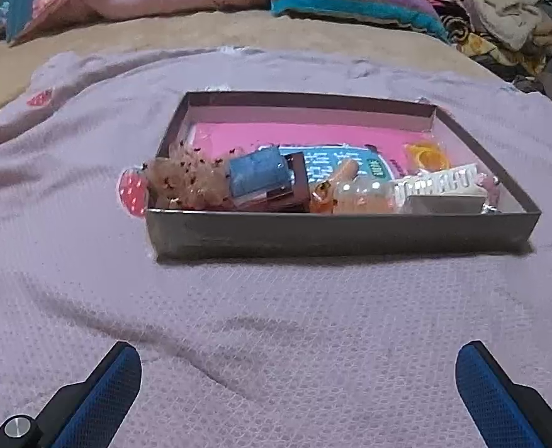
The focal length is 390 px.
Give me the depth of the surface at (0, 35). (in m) Approx. 1.057 m.
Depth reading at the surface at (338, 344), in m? Approx. 0.208 m.
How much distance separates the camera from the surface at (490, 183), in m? Approx. 0.310 m.
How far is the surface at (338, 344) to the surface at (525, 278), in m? Approx. 0.169 m.
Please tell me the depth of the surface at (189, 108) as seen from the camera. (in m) Approx. 0.417 m.
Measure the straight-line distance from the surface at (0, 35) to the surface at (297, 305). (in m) Approx. 1.547 m.
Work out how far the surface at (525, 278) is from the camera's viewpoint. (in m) Approx. 0.256 m.
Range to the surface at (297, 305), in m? Approx. 0.229 m.
